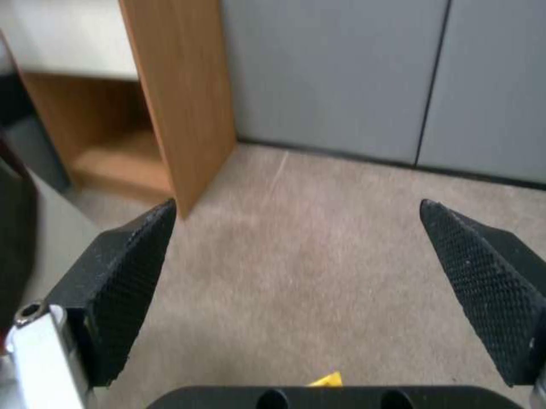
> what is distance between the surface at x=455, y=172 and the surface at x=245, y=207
54.1 cm
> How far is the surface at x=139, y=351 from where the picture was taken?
50.2 cm
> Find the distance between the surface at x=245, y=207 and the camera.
72.3 cm
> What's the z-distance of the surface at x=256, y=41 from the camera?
72.9 cm
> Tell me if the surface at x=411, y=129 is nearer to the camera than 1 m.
yep
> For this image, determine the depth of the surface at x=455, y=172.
70.3 cm
